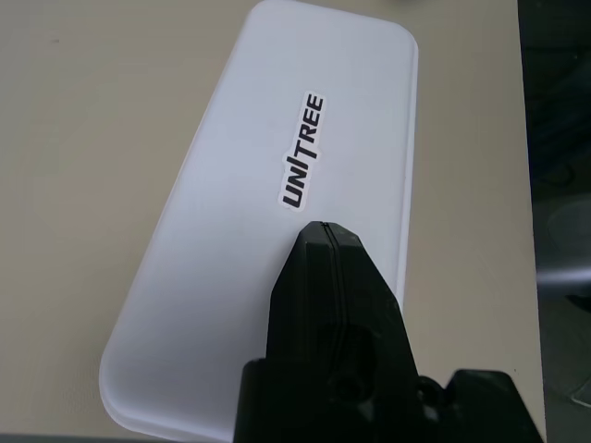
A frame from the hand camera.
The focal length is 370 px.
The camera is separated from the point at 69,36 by 19.0 centimetres.
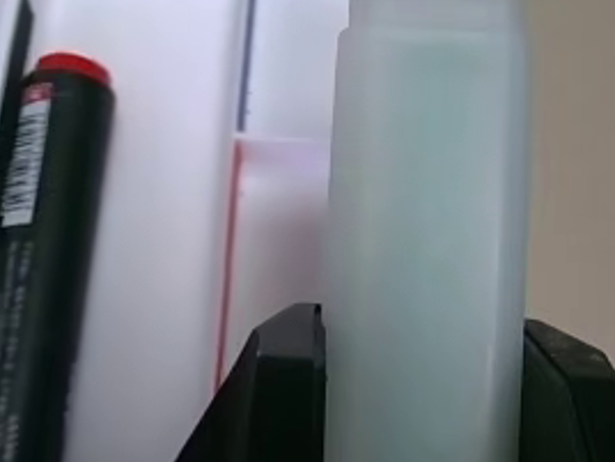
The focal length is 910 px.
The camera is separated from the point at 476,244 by 11.6 centimetres.
